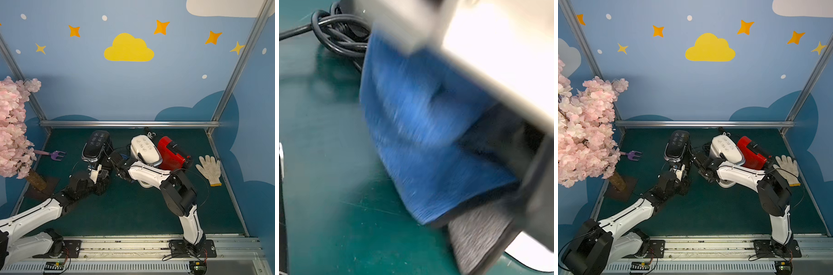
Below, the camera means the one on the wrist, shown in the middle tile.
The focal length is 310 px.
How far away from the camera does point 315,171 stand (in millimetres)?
231

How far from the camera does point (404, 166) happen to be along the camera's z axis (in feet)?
0.52

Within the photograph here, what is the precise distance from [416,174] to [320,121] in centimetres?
13.4

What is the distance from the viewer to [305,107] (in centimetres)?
26.5

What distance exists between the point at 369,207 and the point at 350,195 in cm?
1.7

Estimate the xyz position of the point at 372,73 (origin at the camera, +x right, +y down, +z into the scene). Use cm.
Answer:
(-2.2, -2.7, 15.0)

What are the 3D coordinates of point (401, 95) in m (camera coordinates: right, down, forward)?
(-0.008, -0.016, 0.142)

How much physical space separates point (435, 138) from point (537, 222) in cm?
5.5

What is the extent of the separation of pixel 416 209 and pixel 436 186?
0.02 metres

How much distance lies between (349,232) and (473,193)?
0.10 metres

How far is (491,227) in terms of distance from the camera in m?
0.20

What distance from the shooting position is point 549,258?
0.828 ft

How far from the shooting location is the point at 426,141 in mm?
142

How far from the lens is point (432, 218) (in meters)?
0.17

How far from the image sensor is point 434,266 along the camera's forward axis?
0.22 meters

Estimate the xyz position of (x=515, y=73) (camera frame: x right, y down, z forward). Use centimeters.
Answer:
(2.4, -1.4, 8.4)

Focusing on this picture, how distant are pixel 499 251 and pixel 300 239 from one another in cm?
13.1

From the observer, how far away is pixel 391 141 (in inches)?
6.07
